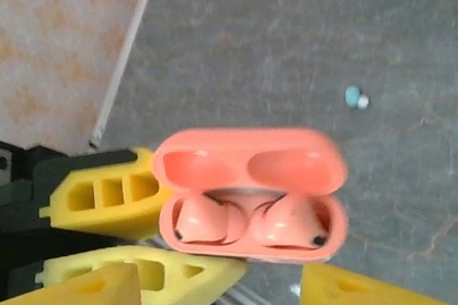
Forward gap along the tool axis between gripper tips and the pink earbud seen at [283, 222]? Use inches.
Approx. 1.5in

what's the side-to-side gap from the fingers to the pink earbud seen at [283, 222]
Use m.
0.019m right

